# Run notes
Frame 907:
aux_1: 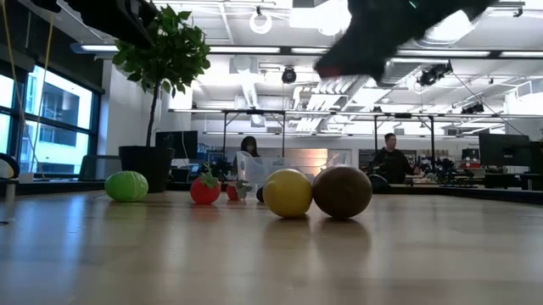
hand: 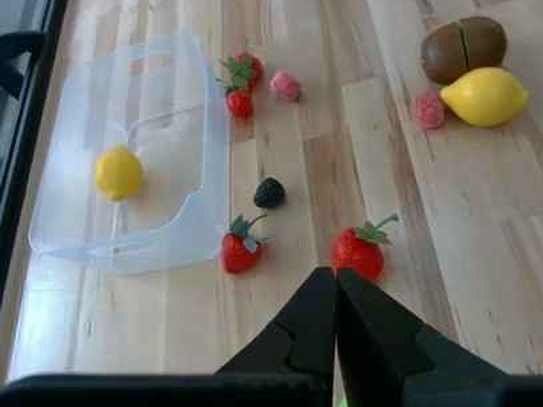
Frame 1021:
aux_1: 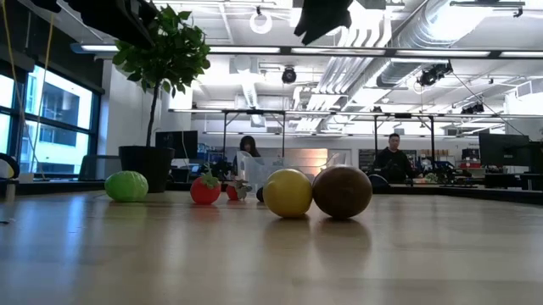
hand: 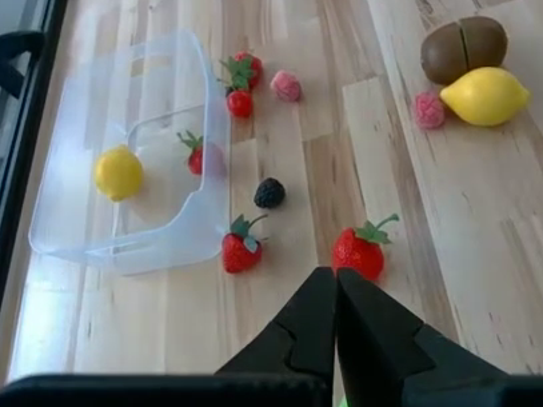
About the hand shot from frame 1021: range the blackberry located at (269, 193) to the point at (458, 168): 14.7 centimetres
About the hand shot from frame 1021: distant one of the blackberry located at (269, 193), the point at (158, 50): the point at (158, 50)
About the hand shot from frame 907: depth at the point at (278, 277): 33.2 centimetres
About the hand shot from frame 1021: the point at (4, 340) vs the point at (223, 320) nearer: the point at (223, 320)
